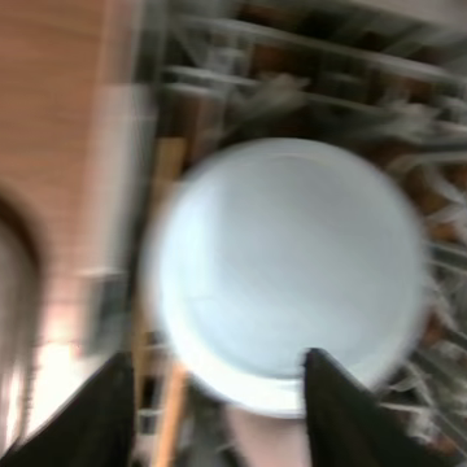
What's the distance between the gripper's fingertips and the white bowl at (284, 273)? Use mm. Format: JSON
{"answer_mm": 62}

